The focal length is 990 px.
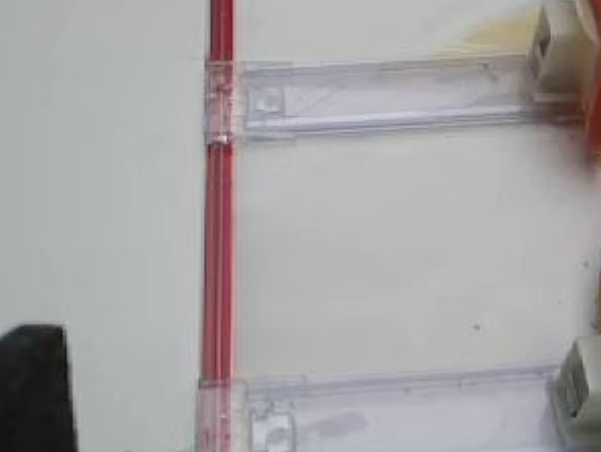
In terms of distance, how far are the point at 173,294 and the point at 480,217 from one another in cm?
11.8

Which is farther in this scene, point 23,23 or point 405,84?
point 23,23

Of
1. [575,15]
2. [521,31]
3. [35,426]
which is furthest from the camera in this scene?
[521,31]

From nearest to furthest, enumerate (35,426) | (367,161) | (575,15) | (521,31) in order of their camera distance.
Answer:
(35,426) → (575,15) → (367,161) → (521,31)

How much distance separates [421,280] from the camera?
363 mm

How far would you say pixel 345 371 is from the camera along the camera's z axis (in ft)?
1.141

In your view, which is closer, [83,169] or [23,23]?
[83,169]

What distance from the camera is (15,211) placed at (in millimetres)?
389

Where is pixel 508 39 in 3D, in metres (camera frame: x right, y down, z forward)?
(0.090, -0.080, 0.417)

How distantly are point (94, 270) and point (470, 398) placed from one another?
144 mm

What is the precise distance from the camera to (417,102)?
0.403m

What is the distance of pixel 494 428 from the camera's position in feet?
1.097

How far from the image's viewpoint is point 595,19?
355mm

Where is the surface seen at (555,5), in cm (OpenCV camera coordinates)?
(9.7, -8.4, 36.9)

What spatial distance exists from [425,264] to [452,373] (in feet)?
0.142

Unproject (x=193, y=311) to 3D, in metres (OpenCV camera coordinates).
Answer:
(-0.038, 0.030, 0.363)

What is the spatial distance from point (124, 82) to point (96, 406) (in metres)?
0.139

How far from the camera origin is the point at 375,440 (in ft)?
1.099

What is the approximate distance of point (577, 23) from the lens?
1.181 feet

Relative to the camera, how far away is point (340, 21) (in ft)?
1.403

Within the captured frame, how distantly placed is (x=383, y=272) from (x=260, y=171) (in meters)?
0.066

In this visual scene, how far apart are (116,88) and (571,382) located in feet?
0.720

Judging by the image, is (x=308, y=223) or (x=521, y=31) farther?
(x=521, y=31)
